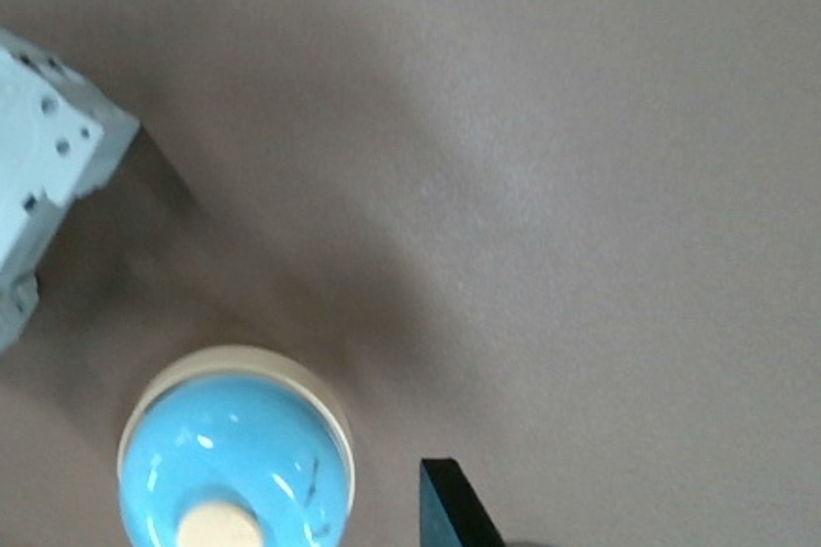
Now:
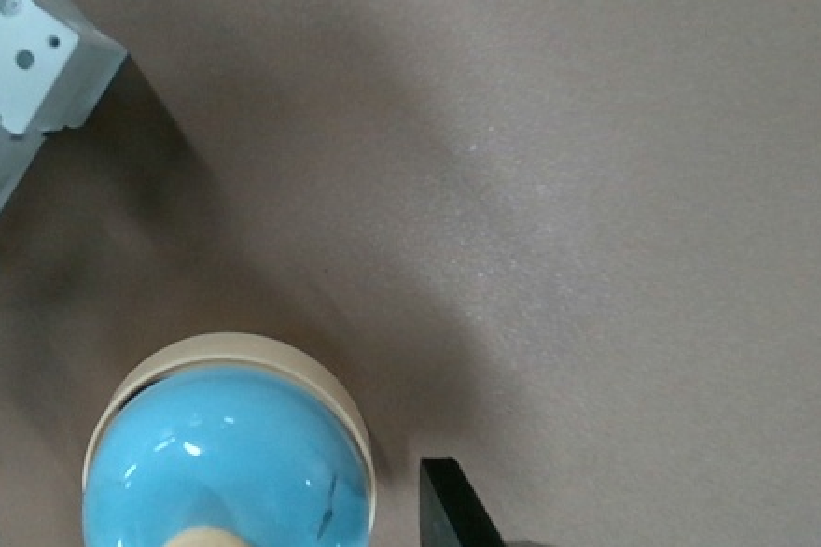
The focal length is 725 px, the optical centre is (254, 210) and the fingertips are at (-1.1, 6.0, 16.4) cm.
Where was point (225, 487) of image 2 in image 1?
[231, 471]
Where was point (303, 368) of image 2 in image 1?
[293, 374]
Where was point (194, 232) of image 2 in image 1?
[201, 260]
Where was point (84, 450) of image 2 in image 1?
[118, 444]
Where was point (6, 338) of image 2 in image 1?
[50, 354]
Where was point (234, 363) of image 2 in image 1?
[236, 372]
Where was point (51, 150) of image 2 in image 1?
[80, 204]
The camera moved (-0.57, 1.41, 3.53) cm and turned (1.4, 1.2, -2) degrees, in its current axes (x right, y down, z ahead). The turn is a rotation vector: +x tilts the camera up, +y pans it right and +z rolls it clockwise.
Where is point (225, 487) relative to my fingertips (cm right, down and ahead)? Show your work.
Same point in image 1: (231, 471)
Lens distortion: small
Without the rotation = (231, 471) rotated by (-1.4, -1.2, 2) degrees = (206, 490)
Parallax in x = 206 - 225 = -19 px
Pixels from centre = 206 - 254 = -48 px
Depth = (focal length * move right - pixels from centre * move ahead) / parallax = (725 * (-0.57) - (-48) * 3.53) / (-19) = (-413.25 - (-169.44)) / (-19) = -243.81 / (-19) = 12.8 cm
Right of the camera = (x - centre x) * depth / focal length = (225 - 254) * 12.8 / 725 = -0.5 cm
Down from the camera = (y - centre y) * depth / focal length = (487 - 210) * 12.8 / 725 = 4.9 cm
From the fingertips = (right, down, depth) - fingertips = (-0.5, 4.9, 12.8) - (-1.1, 6.0, 16.4) = (0.6, -1.1, -3.6) cm
Between the fingers? maybe
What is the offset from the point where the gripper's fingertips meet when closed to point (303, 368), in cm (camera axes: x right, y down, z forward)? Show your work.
Same point in image 1: (293, 374)
Lens distortion: small
Without the rotation = (293, 374) rotated by (-1.4, -1.2, 2) degrees = (272, 394)
Parallax in x = 272 - 303 = -31 px
Pixels from centre = 272 - 254 = 18 px
Depth = (focal length * move right - pixels from centre * move ahead) / parallax = (725 * (-0.57) - 18 * 3.53) / (-31) = (-413.25 - 63.54) / (-31) = -476.79 / (-31) = 15.4 cm
Right of the camera = (x - centre x) * depth / focal length = (303 - 254) * 15.4 / 725 = 1.0 cm
Down from the camera = (y - centre y) * depth / focal length = (368 - 210) * 15.4 / 725 = 3.4 cm
From the fingertips = (right, down, depth) - fingertips = (1.0, 3.4, 15.4) - (-1.1, 6.0, 16.4) = (2.1, -2.6, -1.0) cm
Between the fingers? no
